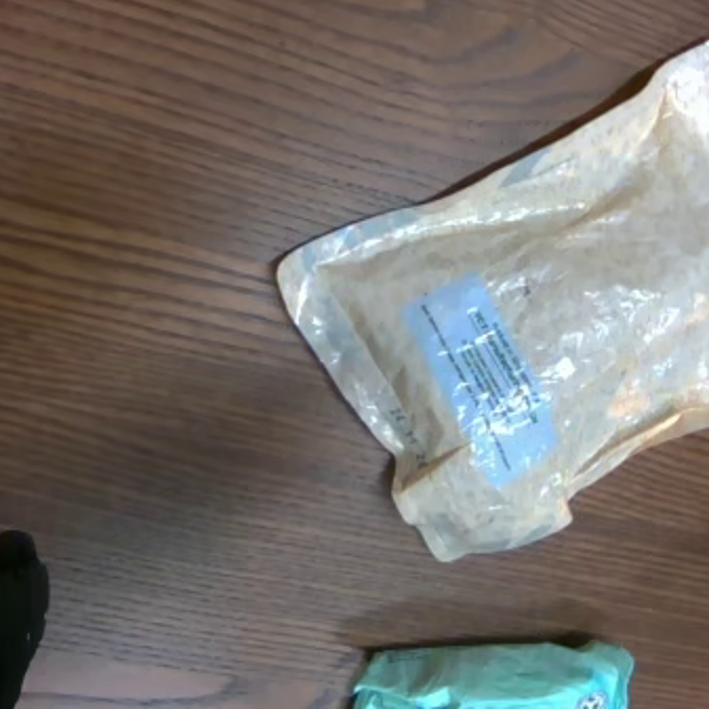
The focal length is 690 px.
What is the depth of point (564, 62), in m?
0.287
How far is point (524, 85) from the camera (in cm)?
28.4
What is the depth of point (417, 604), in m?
0.286
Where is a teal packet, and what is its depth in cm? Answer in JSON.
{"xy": [524, 676], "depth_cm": 27.5}
